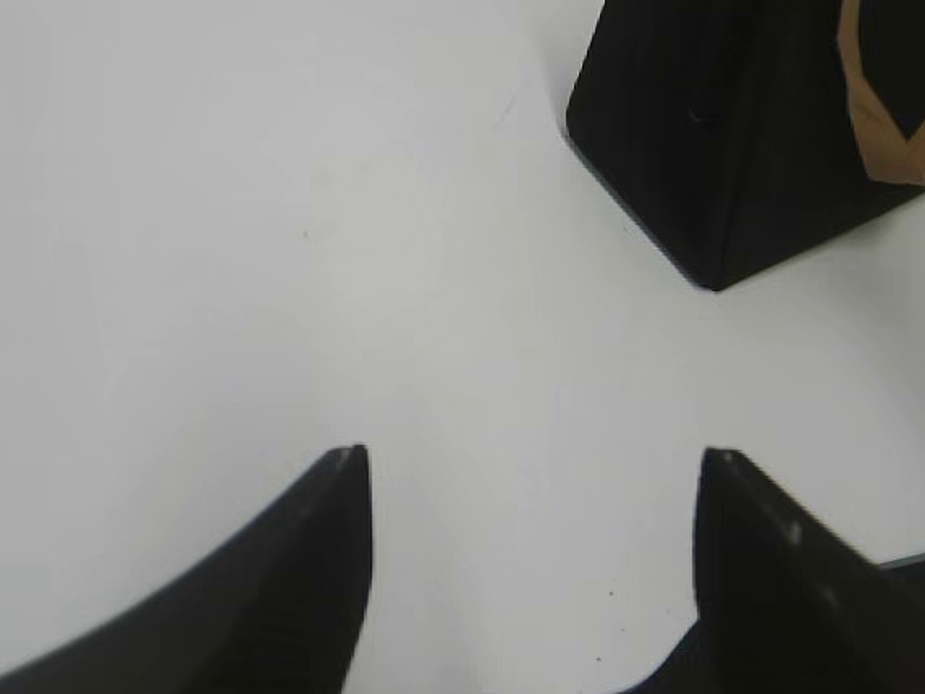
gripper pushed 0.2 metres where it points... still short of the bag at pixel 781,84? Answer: yes
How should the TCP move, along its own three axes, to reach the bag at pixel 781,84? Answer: right by 0.117 metres, up by 0.033 metres, forward by 0.279 metres
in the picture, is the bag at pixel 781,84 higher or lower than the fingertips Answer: higher
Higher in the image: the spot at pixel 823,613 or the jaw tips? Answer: the jaw tips
